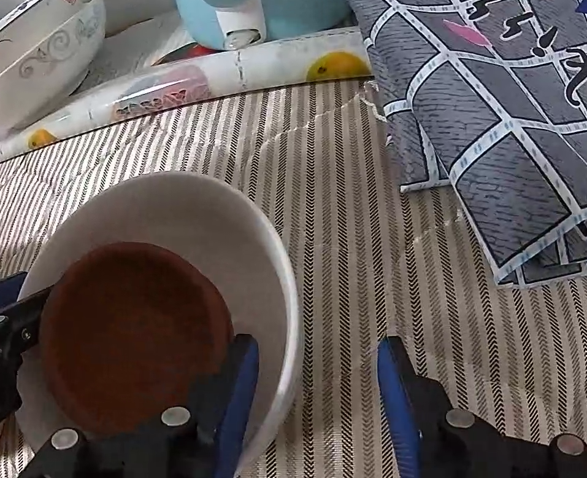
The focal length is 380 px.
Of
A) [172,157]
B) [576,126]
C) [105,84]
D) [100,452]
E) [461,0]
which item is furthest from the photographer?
[105,84]

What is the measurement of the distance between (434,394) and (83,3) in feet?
1.352

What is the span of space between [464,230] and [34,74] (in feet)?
1.088

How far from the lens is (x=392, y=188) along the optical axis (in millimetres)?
188

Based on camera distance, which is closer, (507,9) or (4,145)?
(507,9)

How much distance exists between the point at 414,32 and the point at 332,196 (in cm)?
9.2

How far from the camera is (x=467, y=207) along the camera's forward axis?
0.438 ft

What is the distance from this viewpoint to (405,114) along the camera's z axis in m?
0.173

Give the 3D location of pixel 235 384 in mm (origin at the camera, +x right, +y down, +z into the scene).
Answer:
(-15, 37, 91)

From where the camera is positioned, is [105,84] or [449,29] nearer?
[449,29]

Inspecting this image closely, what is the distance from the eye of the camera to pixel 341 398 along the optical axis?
14.5 cm

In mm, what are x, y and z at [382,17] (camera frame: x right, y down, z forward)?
(43, -111, 162)

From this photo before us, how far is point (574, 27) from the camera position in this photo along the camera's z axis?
0.145 meters

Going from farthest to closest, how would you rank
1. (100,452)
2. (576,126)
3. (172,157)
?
(172,157)
(576,126)
(100,452)

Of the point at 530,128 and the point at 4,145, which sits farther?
the point at 4,145

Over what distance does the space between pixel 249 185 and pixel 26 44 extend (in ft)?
0.817

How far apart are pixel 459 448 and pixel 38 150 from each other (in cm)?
36.3

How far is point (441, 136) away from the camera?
14.0 centimetres

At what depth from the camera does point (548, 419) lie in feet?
0.393

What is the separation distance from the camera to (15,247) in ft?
0.756

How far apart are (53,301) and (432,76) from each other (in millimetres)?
175

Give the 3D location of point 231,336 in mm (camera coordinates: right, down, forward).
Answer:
(-22, 33, 126)

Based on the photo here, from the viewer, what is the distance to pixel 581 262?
14.4cm
